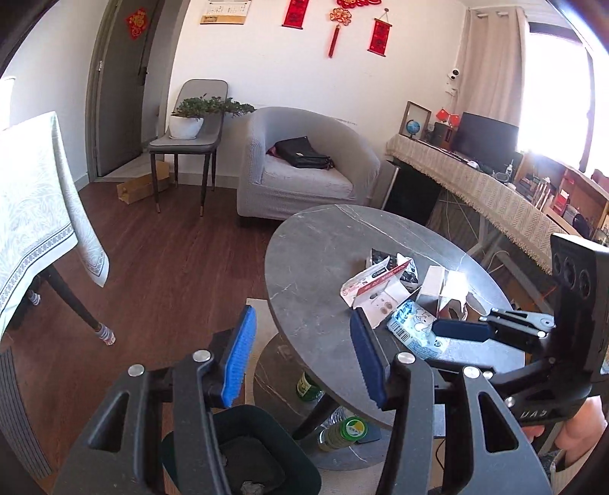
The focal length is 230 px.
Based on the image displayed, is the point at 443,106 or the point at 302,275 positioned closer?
the point at 302,275

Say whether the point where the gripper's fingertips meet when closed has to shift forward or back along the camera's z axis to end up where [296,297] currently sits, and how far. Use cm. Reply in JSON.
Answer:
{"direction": "forward", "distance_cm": 12.6}

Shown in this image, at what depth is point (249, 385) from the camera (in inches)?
24.27

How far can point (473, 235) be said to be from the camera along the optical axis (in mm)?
1307

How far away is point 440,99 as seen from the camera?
1.396m

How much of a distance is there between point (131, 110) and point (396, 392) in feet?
9.497

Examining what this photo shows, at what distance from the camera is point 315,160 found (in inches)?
49.64

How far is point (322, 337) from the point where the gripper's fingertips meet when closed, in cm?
10.5

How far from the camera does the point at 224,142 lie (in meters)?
1.485

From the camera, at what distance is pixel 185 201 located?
1.416m

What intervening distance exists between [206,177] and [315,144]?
0.734 metres

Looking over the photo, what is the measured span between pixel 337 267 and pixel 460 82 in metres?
2.155

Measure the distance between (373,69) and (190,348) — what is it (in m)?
1.974

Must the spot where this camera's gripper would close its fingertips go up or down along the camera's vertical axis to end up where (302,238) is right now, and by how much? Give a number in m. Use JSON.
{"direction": "up", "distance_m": 0.056}

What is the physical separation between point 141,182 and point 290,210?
1156mm

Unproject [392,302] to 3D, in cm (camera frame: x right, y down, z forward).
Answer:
(10.5, 5.7, 25.4)

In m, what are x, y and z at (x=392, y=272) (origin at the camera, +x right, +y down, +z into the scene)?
(0.094, 0.021, 0.233)

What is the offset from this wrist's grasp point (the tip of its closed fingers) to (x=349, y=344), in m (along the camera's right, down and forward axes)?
(0.048, 0.057, 0.088)

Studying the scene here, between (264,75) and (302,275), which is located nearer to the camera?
(302,275)

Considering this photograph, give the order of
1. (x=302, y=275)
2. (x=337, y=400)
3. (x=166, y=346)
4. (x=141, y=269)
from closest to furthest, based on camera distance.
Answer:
(x=337, y=400) < (x=302, y=275) < (x=166, y=346) < (x=141, y=269)

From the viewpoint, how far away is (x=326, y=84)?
1.337 m

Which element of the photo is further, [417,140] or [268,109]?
[417,140]

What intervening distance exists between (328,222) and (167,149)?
3.690ft

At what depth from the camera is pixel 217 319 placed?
2.589ft

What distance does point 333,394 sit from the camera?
17.5cm

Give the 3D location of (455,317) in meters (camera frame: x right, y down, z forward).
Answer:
(0.222, 0.095, 0.279)

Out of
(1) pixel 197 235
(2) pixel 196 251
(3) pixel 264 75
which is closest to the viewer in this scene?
(2) pixel 196 251
